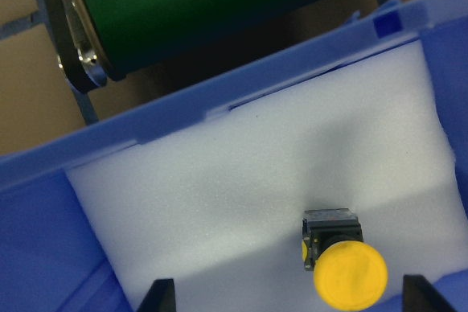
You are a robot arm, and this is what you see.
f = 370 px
(1) From the fingertips, how far forward (along the gripper axis) is the yellow button at (351, 271)? Report lengths in metres. Just the number.
Solution: 0.032
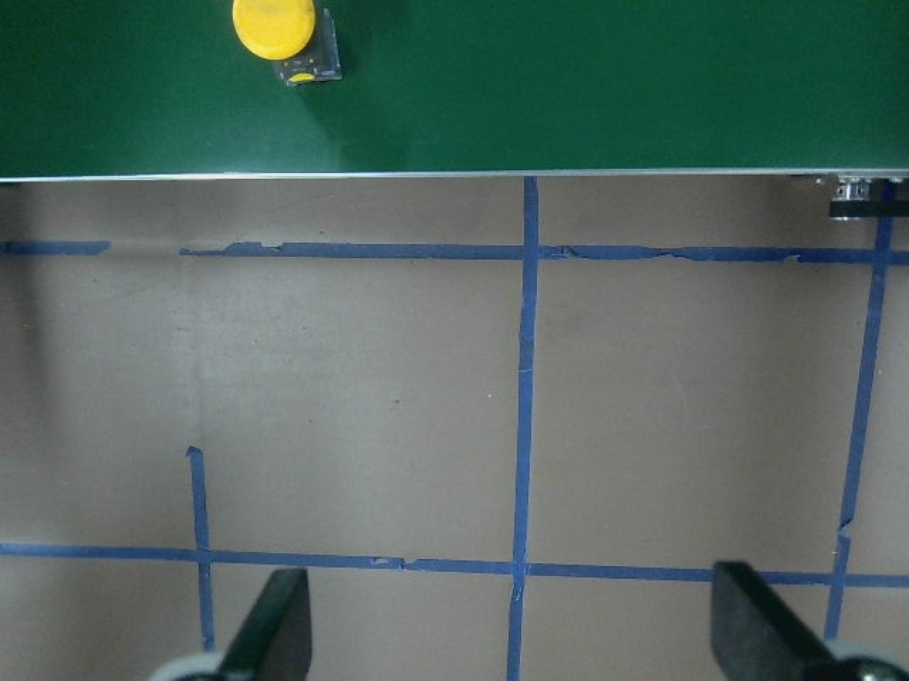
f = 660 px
(2) From the fingertips, how far forward (along the gripper axis) is the yellow button at (273, 27)? Report lengths in metres. Just the number.
Solution: 0.194
